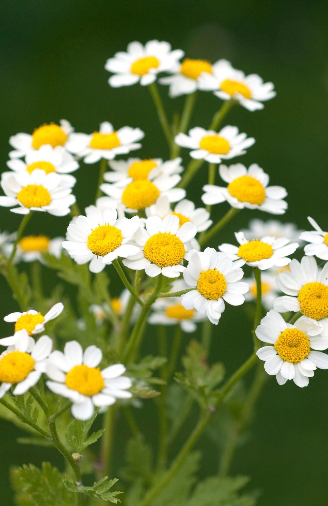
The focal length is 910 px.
Question: What depth does the camera see the point at [222, 286] at? Give it in inches.
Answer: roughly 7.8 inches

Question: how much further is the daisy flower @ [246, 189] than the white flower with yellow center @ [85, 379] from the cam
Give it in inches.
Answer: roughly 1.9 inches

Question: Distance of the yellow disc floret @ [164, 249] from the lens? Give it in inches.
Answer: roughly 7.8 inches

Question: Estimate depth: the point at [209, 291]. Give it in inches.
Answer: roughly 7.8 inches

Question: How far is the point at [208, 281] from where the picture was taken? Give it in inches.
Answer: roughly 7.8 inches

Question: What distance separates the point at [240, 257] from the camera? Give it in inches.
Answer: roughly 8.2 inches

